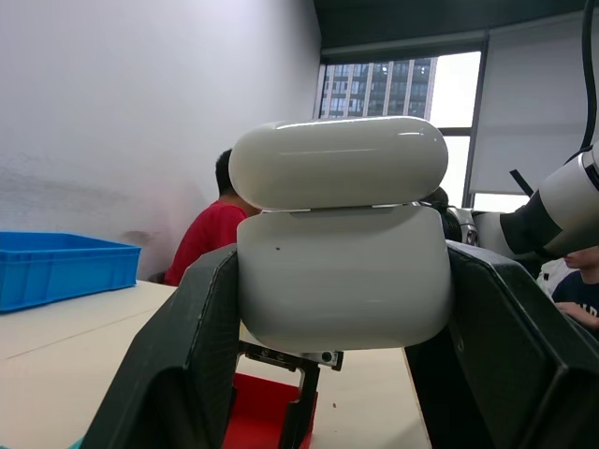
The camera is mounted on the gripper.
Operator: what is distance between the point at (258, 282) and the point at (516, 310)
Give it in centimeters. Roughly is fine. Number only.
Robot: 5
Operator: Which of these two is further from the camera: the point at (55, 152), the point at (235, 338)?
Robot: point at (55, 152)
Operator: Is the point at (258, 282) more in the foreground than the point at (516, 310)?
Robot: no
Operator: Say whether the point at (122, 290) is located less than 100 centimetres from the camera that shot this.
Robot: yes
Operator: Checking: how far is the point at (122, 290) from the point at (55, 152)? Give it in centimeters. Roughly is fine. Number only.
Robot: 37
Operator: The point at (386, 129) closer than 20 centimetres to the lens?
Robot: yes
